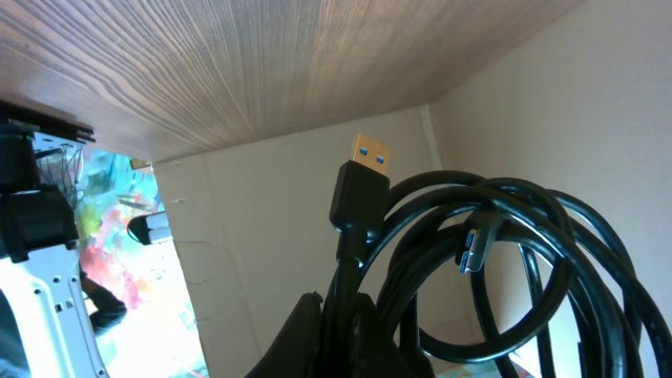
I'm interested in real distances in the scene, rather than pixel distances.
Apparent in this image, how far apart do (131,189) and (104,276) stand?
55.7 centimetres

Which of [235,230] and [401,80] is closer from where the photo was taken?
[401,80]

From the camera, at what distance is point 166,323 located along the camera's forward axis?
6.930ft

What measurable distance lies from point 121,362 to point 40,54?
2382mm

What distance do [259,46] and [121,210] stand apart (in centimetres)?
217.1

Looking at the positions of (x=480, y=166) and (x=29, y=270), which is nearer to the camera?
(x=29, y=270)

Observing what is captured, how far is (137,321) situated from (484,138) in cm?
225.0

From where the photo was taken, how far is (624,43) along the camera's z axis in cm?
43.8

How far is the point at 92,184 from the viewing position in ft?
6.86

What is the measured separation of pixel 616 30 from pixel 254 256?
2.815 feet

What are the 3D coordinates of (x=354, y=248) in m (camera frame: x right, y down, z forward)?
(0.005, 0.017, 0.098)

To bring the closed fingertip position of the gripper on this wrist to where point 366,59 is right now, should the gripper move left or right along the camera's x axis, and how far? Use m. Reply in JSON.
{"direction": "right", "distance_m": 0.045}

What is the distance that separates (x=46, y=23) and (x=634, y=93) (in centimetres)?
63.7

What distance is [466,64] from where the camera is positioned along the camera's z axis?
2.155ft

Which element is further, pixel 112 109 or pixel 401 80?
pixel 401 80

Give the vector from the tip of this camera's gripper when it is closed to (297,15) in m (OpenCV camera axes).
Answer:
(-0.037, -0.206, 0.237)

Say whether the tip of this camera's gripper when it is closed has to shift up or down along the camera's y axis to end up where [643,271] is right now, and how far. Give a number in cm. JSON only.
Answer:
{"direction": "down", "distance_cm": 8.6}

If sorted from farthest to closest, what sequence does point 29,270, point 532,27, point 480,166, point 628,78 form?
point 480,166, point 532,27, point 628,78, point 29,270

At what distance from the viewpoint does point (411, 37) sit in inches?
18.01

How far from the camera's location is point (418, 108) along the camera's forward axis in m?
1.01

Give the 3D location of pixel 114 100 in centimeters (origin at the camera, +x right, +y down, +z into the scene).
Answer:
(-28.0, -11.4, 42.6)

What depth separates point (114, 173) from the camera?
211.7cm

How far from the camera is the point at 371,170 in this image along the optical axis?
11.2 centimetres

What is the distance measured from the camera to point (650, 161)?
0.44 meters

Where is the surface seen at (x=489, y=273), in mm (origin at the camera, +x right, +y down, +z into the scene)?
(431, 234, 954)

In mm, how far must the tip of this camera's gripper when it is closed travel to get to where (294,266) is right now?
875

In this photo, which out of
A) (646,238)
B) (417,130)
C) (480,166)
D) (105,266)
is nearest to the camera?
(646,238)
